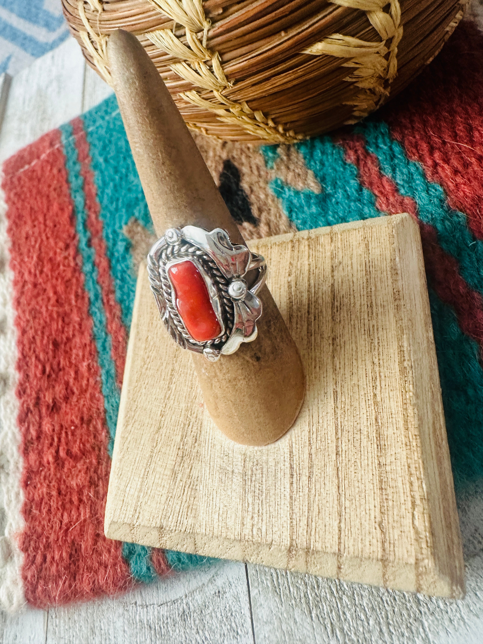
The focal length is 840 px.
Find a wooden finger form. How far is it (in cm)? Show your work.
Pixel: (197, 201)
Edge pixels: (120, 30), (275, 439)
Span in pixels = sqrt((275 - 120)^2 + (439 - 30)^2) = 437 px
Actual span ≈ 7.9 cm
Depth = focal length * actual span / span in pixels = 840 * 7.9 / 437 = 15.2 cm
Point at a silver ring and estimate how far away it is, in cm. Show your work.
Pixel: (205, 289)
Edge pixels: (176, 228), (234, 352)
Span in pixels = sqrt((234 - 176)^2 + (352 - 228)^2) = 137 px
Actual span ≈ 2.4 cm
Depth = focal length * actual span / span in pixels = 840 * 2.4 / 137 = 14.7 cm
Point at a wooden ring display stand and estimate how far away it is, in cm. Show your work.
Pixel: (255, 395)
Edge pixels: (120, 31), (379, 584)
Span in pixels = sqrt((379 - 120)^2 + (584 - 31)^2) = 611 px
Actual span ≈ 11.8 cm
Depth = focal length * actual span / span in pixels = 840 * 11.8 / 611 = 16.2 cm
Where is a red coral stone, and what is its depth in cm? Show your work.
Pixel: (194, 301)
Edge pixels: (179, 262), (208, 339)
Span in pixels = sqrt((208 - 179)^2 + (339 - 262)^2) = 82 px
Actual span ≈ 1.4 cm
Depth = focal length * actual span / span in pixels = 840 * 1.4 / 82 = 14.3 cm
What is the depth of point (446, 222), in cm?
18.5
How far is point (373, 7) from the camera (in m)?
0.150
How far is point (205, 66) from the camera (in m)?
0.158
